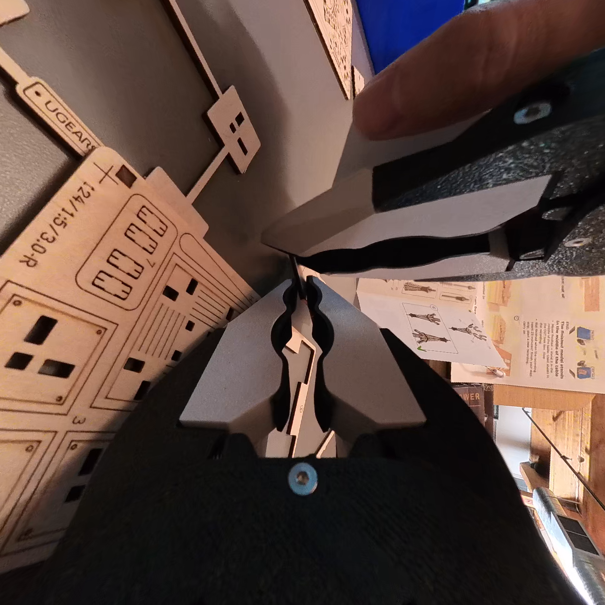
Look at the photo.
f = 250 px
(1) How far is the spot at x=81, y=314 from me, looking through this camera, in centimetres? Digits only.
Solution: 6.2
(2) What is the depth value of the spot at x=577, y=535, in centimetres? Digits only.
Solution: 347.6
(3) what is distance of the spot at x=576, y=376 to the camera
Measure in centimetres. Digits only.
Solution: 34.6
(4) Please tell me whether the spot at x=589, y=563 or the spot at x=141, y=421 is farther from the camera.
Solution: spot at x=589, y=563
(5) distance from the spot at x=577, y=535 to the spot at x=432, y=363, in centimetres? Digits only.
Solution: 568.2
